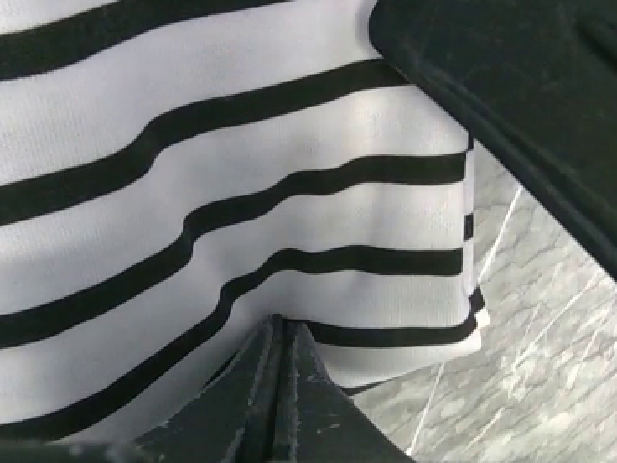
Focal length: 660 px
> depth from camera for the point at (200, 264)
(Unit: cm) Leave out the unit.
13.3
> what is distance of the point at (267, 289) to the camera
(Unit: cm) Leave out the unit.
14.5
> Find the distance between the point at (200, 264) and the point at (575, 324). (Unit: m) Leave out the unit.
0.155
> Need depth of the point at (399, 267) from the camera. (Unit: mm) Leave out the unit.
149
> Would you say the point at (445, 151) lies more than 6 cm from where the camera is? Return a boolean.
True
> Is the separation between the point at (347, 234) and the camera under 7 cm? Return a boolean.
False
